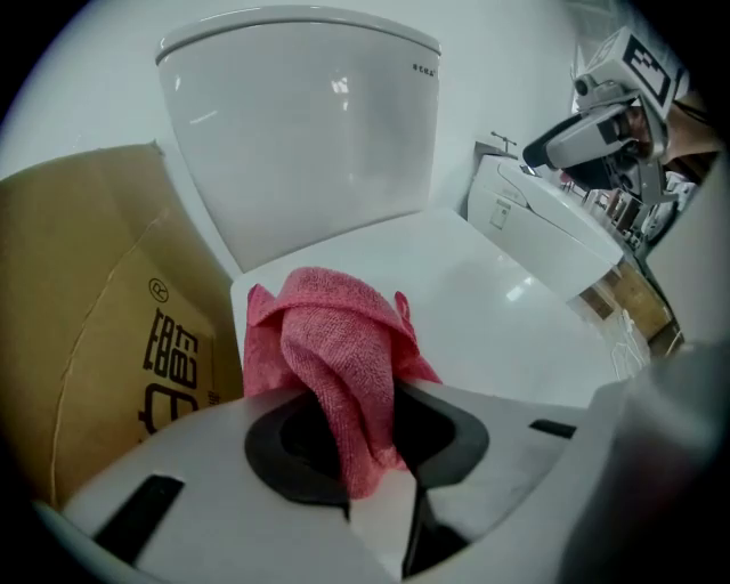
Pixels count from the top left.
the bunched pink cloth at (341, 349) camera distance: 7.3 cm
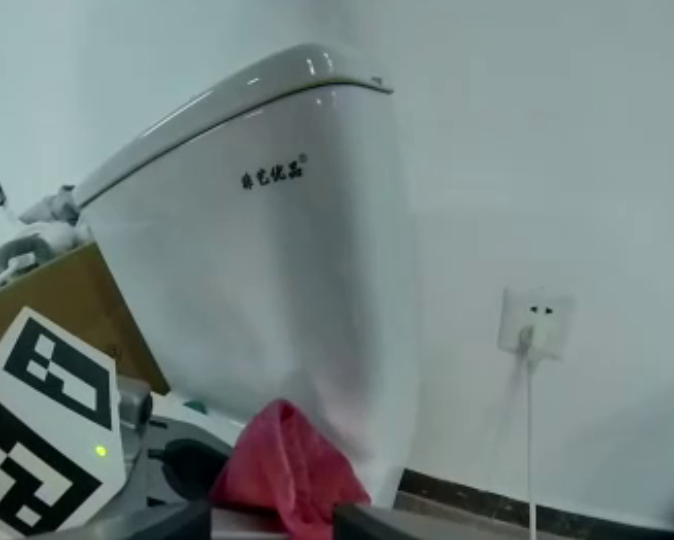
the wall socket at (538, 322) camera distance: 36.4 cm
